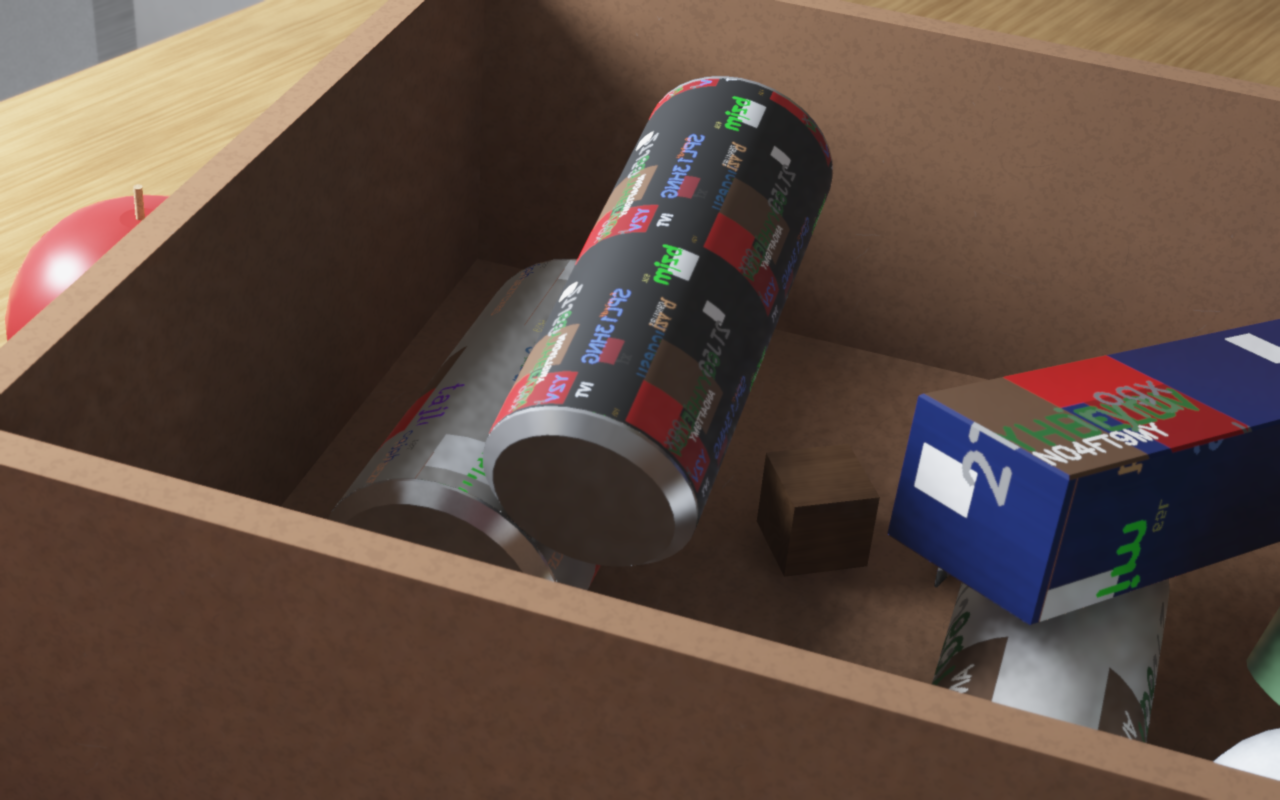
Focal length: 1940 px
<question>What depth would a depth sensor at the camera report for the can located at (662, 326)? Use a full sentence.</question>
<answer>The range from the camera to the can located at (662, 326) is 0.454 m.</answer>
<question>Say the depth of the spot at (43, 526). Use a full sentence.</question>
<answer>The distance from the camera to the spot at (43, 526) is 0.390 m.</answer>
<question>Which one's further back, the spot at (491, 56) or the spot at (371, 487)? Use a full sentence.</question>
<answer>In terms of distance to the camera, between the spot at (491, 56) and the spot at (371, 487) the larger belongs to the spot at (491, 56).</answer>
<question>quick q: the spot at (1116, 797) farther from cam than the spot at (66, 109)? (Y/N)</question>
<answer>N.</answer>
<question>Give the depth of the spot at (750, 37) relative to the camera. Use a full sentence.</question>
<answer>The distance from the camera to the spot at (750, 37) is 0.605 m.</answer>
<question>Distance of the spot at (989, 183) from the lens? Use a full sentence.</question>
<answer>From the look of it, the spot at (989, 183) is 0.606 m from the camera.</answer>
